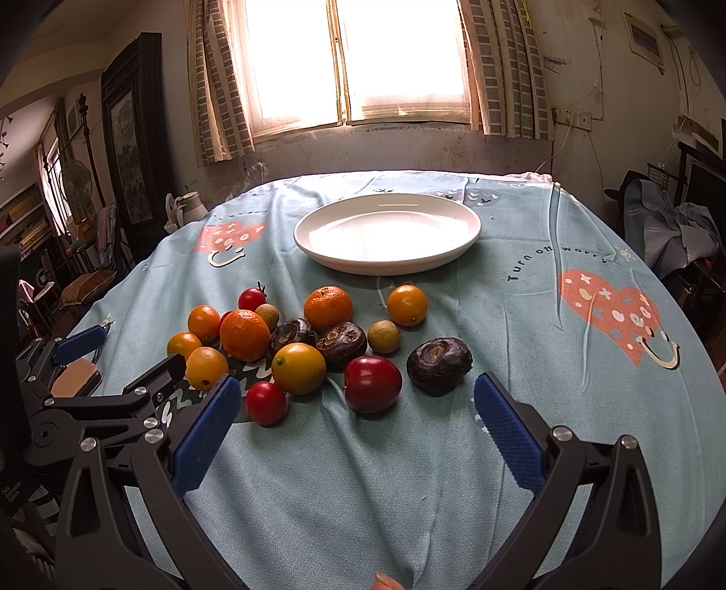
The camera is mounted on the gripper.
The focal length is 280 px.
Camera-to-surface at (418, 476) range, in millimetres? No need to be exact. -> 136 mm.
Estimate the distance that separates the surface at (418, 476) and the empty white plate @ (387, 233). [millimetres] No need to be exact. -> 326 mm.
Which has the lower depth value, the red plum @ (372, 384) or the empty white plate @ (387, 233)? -> The red plum.
Looking at this photo, is the surface at (139, 258) or the surface at (347, 422) farther from where the picture was taken? -> The surface at (139, 258).
In this image, which is closer: the surface at (217, 317) or the surface at (187, 422)? -> The surface at (187, 422).
From the viewpoint of this shot, is the surface at (137, 390) under 66 mm away? Reply YES or NO. -> NO.
What's the z-distance of the surface at (308, 523) from the camera, in millimetres? No need to be exact. -> 116 mm.
